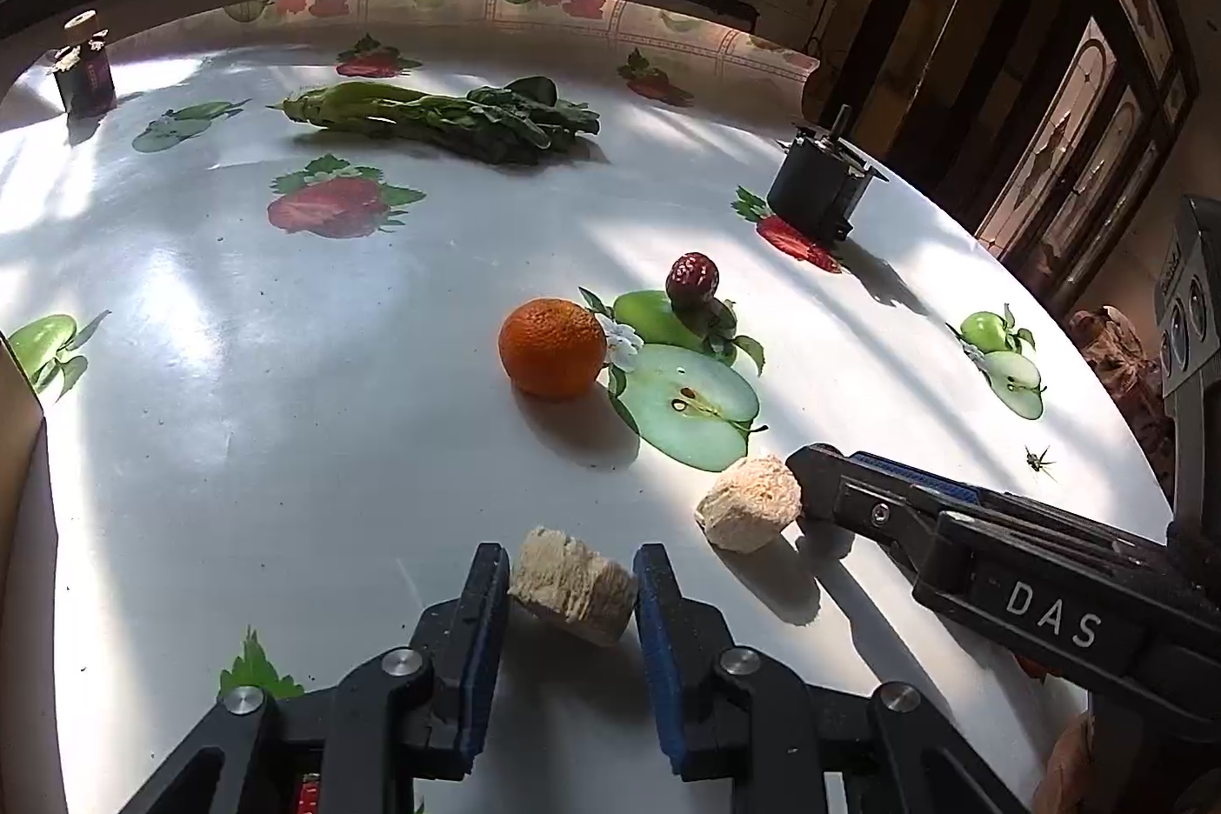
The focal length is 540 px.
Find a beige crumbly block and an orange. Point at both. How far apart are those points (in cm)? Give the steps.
Beige crumbly block: pixel (562, 581), depth ≈ 10.6 cm
Orange: pixel (552, 346), depth ≈ 15.2 cm
Offset across the image ≈ 5.4 cm
Depth offset = 15.2 - 10.6 = 4.6 cm
Total distance = √(offset across the image² + depth offset²) = √(5.4² + 4.6²) = 7.1 cm
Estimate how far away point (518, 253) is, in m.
0.216
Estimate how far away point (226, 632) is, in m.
0.100
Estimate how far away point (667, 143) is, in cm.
35.4
